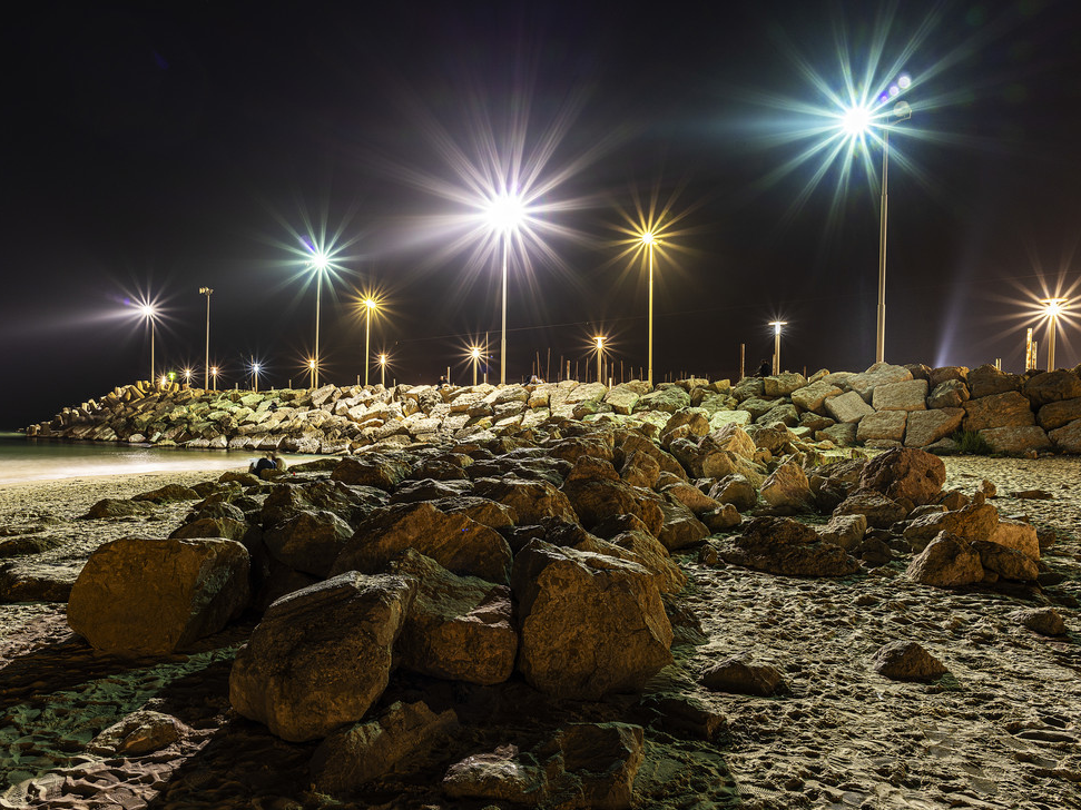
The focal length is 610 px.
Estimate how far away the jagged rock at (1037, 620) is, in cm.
433.6
